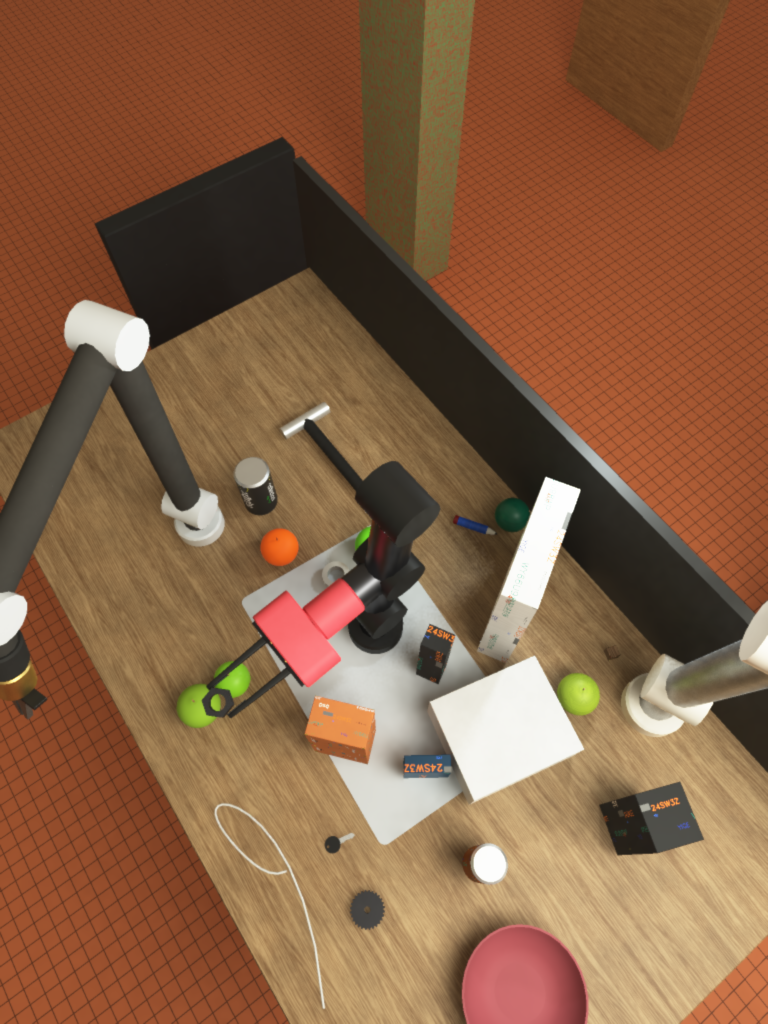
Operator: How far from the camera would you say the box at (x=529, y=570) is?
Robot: about 1.04 m
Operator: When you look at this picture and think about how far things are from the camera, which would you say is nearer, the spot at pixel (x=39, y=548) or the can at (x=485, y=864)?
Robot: the can at (x=485, y=864)
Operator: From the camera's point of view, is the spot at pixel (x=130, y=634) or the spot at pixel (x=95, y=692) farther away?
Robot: the spot at pixel (x=95, y=692)
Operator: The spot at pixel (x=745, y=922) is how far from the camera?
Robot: about 1.10 m
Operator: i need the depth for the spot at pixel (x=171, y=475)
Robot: about 1.18 m
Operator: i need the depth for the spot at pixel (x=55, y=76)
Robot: about 3.41 m
